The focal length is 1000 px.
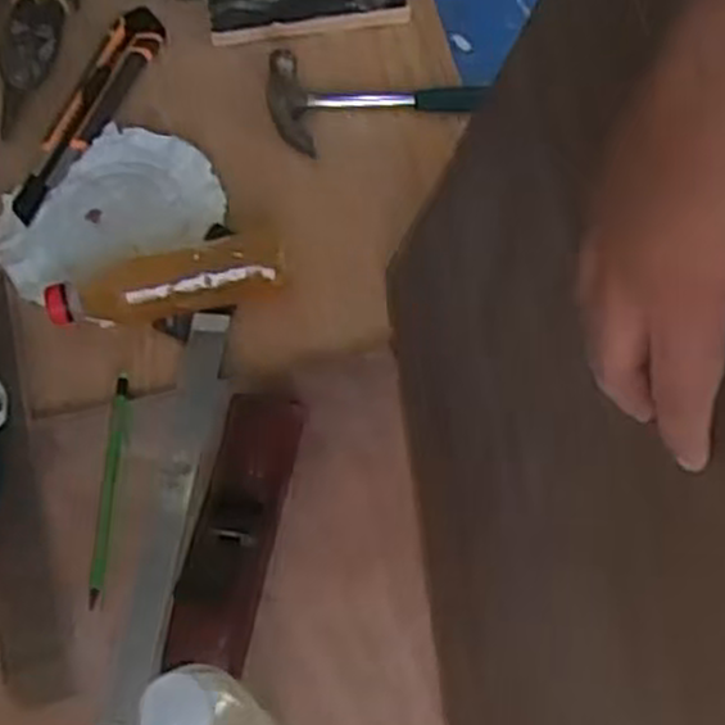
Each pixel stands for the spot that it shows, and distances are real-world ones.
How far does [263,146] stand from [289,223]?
0.217ft

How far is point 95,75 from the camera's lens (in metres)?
0.874

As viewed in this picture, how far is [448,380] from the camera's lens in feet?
1.877

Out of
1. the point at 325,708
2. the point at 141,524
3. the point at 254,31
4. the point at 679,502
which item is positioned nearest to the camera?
the point at 679,502

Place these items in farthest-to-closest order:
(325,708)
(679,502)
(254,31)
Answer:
(254,31), (325,708), (679,502)

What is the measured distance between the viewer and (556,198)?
1.647 feet

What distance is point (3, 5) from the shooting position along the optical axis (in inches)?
35.53

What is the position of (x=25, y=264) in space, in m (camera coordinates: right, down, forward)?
(-0.262, -0.075, 0.785)

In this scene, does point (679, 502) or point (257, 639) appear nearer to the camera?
point (679, 502)

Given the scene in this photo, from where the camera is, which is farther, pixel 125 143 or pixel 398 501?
pixel 125 143

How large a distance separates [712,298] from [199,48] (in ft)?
2.188

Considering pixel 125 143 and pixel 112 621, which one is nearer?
pixel 112 621

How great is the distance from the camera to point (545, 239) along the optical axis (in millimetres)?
512

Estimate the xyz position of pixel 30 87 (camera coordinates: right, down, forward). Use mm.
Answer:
(-287, -237, 879)

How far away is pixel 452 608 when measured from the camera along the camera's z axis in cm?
54.0

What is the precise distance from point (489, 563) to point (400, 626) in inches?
5.47

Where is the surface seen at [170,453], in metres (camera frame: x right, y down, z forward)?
(-0.135, 0.064, 0.706)

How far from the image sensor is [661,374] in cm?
34.8

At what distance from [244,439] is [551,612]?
26.8 centimetres

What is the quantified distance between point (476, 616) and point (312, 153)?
45.1 centimetres

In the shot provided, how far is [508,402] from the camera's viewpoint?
53.3 cm

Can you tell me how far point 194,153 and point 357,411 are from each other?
10.62 inches

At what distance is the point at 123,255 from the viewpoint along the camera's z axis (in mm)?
749
